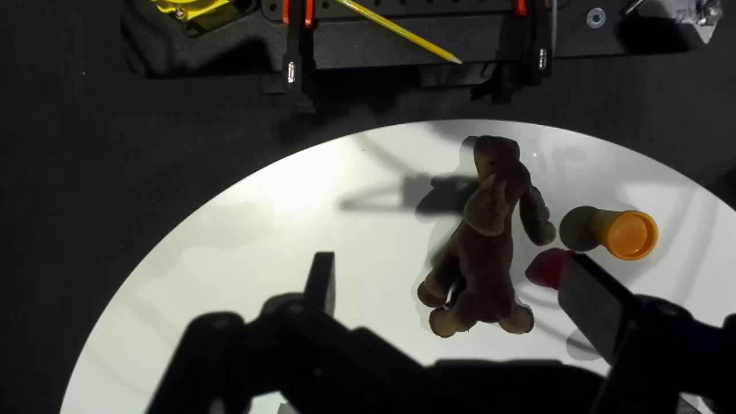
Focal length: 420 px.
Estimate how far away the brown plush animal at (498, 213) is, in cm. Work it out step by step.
Actual size ≈ 19.2 cm
Edges: (470, 326), (516, 143)
Size in the image = √((516 - 470)² + (326 - 143)²) = 189 px
Depth = focal length · actual size / size in the image = 420 · 19.2 / 189 = 42.7 cm
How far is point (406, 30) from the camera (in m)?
0.414
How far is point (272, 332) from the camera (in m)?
0.111
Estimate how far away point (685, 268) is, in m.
0.476
